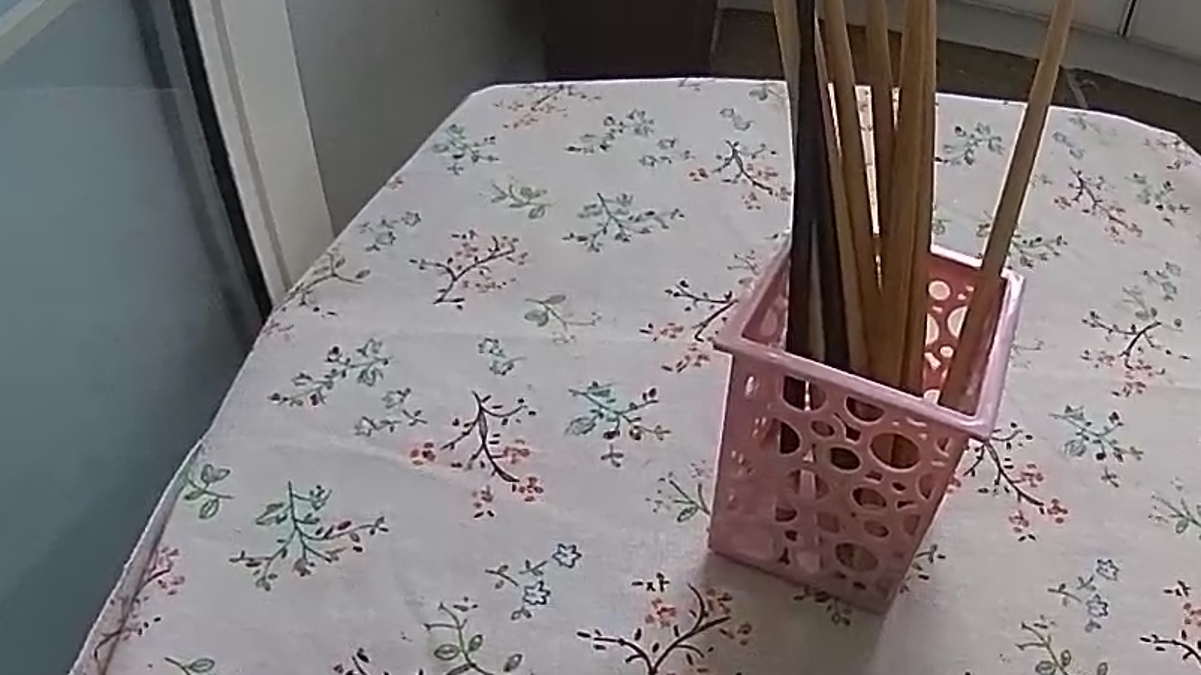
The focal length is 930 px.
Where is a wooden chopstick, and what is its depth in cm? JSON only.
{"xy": [978, 324], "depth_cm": 26.9}
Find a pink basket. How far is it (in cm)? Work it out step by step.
Pixel: (837, 472)
Edge pixels: (724, 421), (968, 443)
Apparent span = sqrt((968 - 724)^2 + (443 - 421)^2) = 245 px
Real span ≈ 7.1 cm
Distance = focal length * real span / apparent span = 930 * 7.1 / 245 = 27.0 cm
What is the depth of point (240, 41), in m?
0.343
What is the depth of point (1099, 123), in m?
0.519
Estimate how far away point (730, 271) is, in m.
0.423
